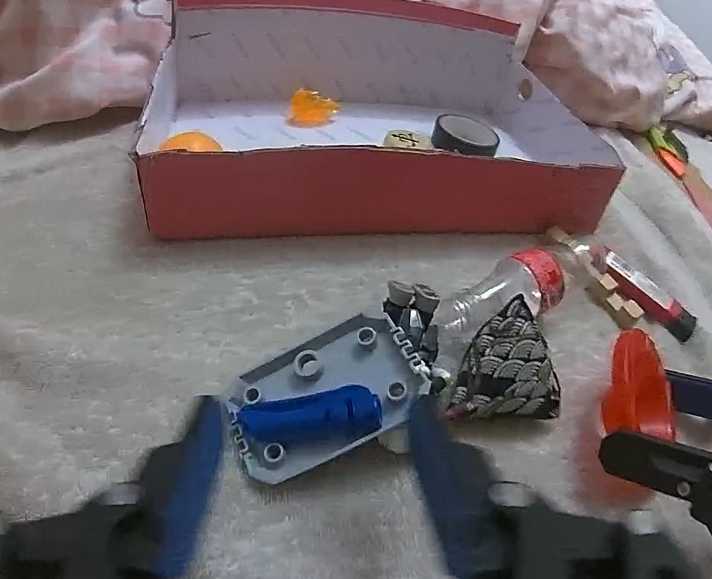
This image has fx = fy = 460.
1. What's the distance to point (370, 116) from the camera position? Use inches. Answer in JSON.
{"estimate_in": 13.0}
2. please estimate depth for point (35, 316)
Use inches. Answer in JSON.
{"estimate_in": 6.4}
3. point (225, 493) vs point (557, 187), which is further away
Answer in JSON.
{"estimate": "point (557, 187)"}
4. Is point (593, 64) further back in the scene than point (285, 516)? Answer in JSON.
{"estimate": true}
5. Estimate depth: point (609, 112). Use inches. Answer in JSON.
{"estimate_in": 16.4}
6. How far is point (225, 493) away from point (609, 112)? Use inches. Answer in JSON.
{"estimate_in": 19.5}
